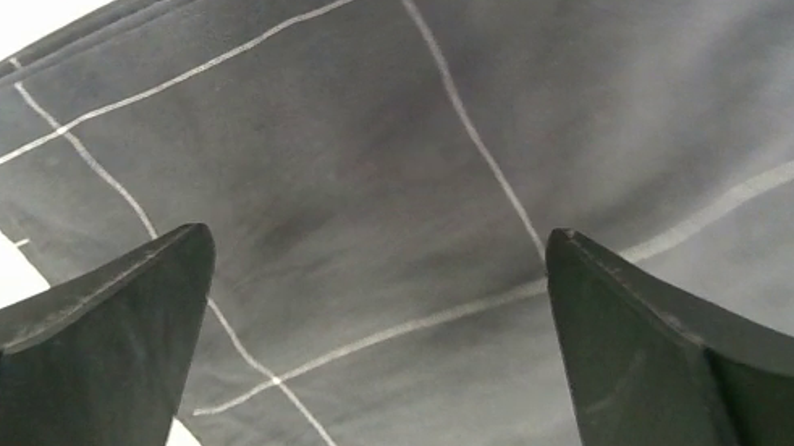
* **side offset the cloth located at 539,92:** 1.5 inches right
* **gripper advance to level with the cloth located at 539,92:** 1.2 inches
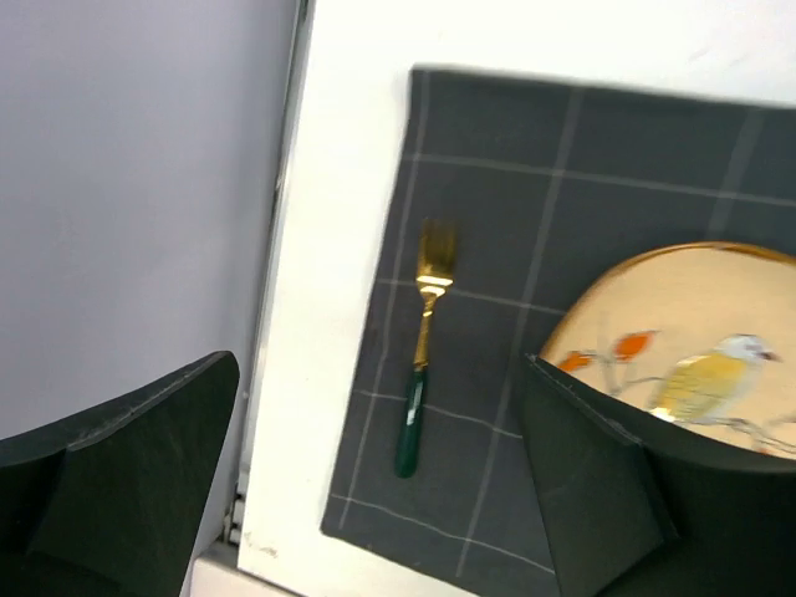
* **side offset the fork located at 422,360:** 1.0 inches right
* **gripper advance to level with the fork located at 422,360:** 4.4 inches
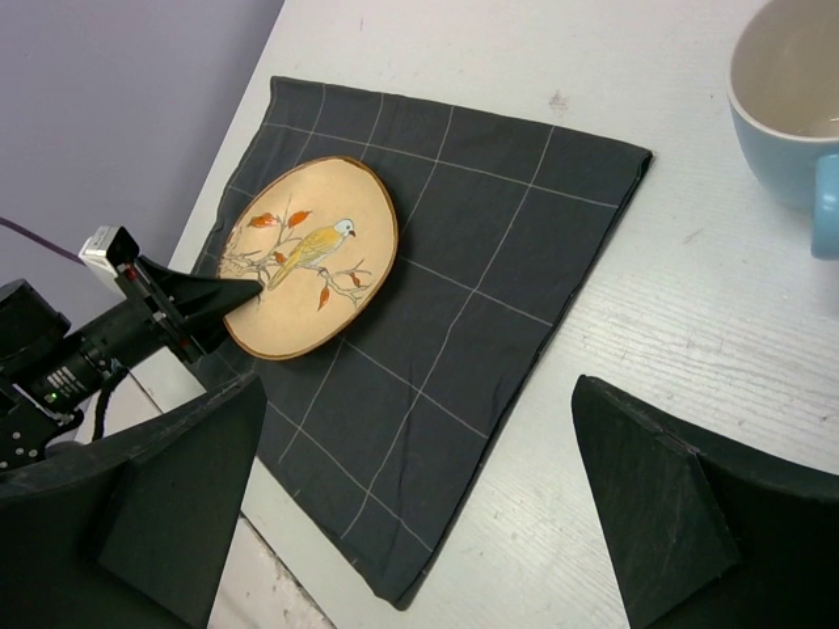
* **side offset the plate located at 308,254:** 4.0 inches left
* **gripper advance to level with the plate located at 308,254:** 11.0 inches
